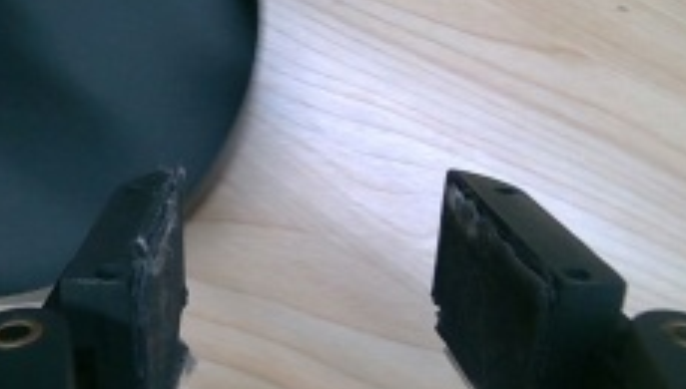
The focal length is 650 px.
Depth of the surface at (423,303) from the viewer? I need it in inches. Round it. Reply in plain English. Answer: The depth of the surface at (423,303) is 8 inches.
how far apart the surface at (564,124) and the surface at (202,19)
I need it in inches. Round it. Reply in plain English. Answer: As the crow flies, the surface at (564,124) to the surface at (202,19) is 5 inches.
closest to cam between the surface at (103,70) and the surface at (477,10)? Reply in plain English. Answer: Of the surface at (477,10) and the surface at (103,70), the one nearer the lens is the surface at (103,70).
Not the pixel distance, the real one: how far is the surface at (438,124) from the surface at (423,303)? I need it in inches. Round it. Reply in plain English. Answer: The distance of the surface at (438,124) from the surface at (423,303) is about 2 inches.
